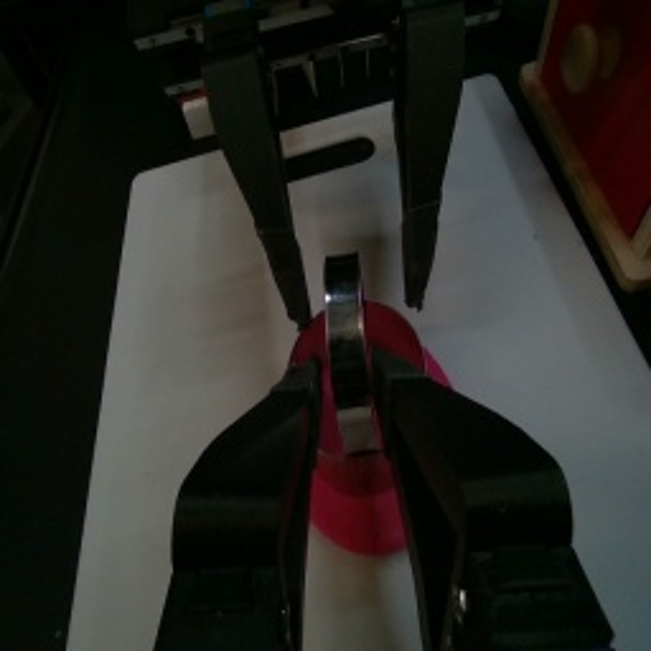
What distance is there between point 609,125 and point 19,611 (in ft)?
1.130

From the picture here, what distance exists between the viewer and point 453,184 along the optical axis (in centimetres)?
26.1

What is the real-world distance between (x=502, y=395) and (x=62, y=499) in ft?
0.748

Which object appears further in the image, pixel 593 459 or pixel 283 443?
pixel 593 459

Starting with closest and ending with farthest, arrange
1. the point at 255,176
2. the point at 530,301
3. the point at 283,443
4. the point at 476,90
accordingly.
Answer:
the point at 283,443 → the point at 255,176 → the point at 530,301 → the point at 476,90

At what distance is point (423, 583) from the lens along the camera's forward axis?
0.336 ft

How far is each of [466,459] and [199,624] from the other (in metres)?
0.053

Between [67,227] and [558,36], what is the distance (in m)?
0.346

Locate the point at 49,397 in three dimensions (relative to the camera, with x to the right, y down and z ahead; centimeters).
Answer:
(-16.2, 3.2, 23.1)

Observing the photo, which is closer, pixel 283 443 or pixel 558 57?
pixel 283 443

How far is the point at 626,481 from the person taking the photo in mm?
173

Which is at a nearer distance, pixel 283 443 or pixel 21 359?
pixel 283 443

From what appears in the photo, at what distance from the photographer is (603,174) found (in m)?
0.221

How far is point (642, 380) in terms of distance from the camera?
191 millimetres

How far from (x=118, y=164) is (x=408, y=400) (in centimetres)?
30.7

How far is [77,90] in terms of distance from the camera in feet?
1.237

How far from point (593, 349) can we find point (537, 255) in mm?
51

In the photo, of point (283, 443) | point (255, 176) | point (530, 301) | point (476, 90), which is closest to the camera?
point (283, 443)

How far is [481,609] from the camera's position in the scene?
6.7 cm

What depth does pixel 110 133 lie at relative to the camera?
33.9 cm

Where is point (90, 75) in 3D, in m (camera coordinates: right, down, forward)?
(-0.230, -0.184, 0.386)

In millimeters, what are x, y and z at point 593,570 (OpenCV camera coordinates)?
(110, 75, 161)

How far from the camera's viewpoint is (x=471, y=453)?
79 millimetres
